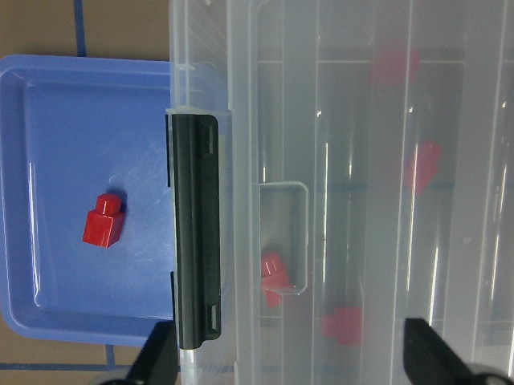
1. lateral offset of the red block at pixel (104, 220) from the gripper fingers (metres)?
left by 0.19 m
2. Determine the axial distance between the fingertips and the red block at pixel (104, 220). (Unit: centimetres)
26 cm
